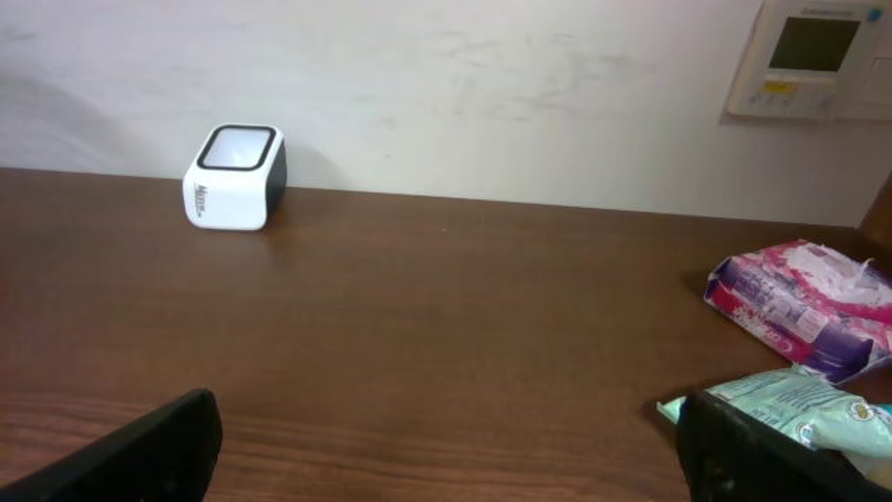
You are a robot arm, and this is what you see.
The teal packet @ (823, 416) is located 29.4 cm from the end effector's fingertips.
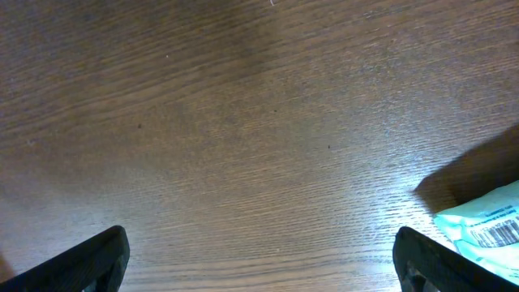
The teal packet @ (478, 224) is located 14.8 cm from the end effector's fingertips.
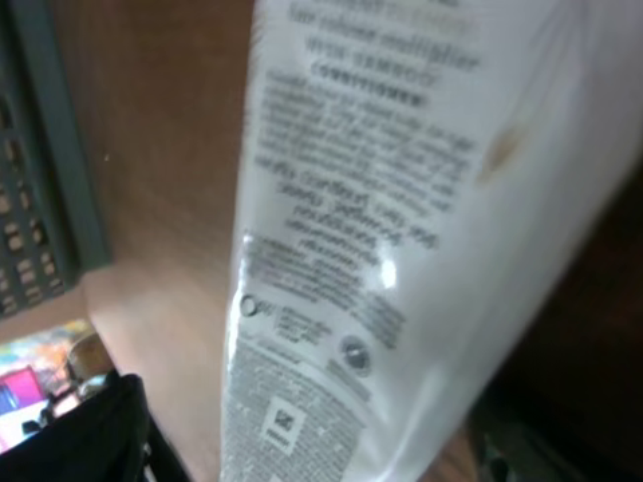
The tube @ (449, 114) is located 6.6 cm from the end effector's fingertips.
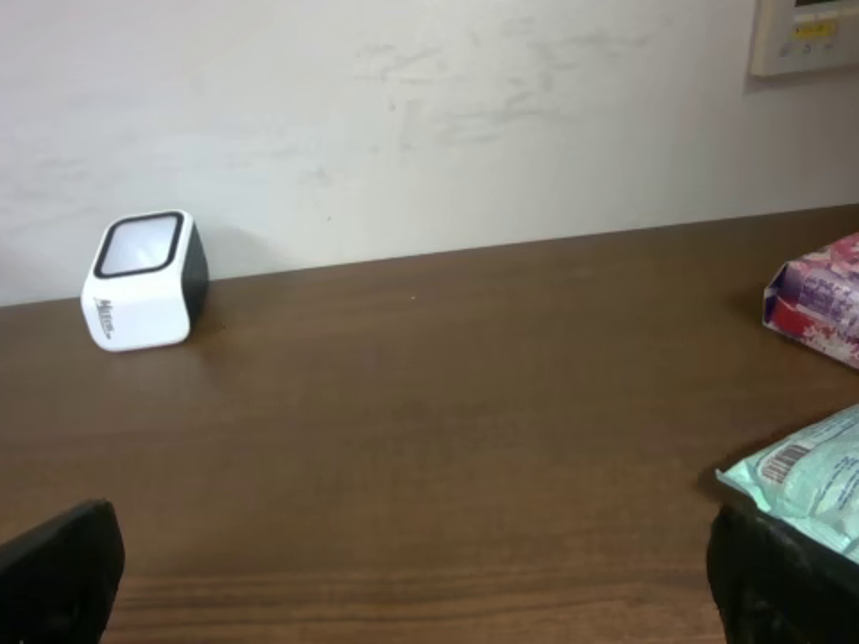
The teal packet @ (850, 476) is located 25.1 cm from the end effector's fingertips.
